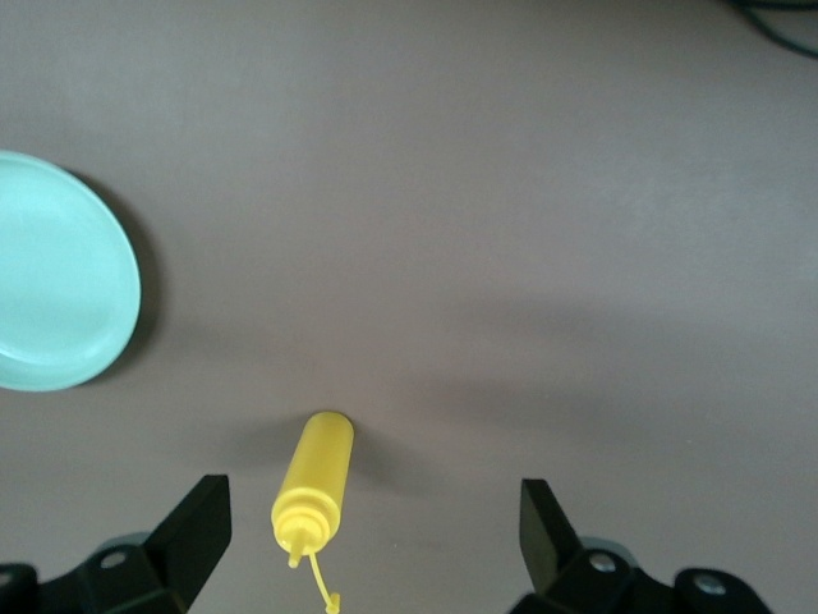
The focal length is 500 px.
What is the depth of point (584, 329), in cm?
46.2
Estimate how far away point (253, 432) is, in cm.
47.6
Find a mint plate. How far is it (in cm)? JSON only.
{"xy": [58, 288], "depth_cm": 43.2}
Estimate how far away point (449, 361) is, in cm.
46.4
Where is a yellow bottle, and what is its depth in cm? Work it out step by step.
Pixel: (321, 476)
Edges: (273, 507), (341, 513)
Apparent size = sqrt((341 - 273)^2 + (513 - 507)^2) = 68 px
Actual size: about 4.8 cm
Depth = focal length * actual size / apparent size = 500 * 4.8 / 68 = 35.3 cm
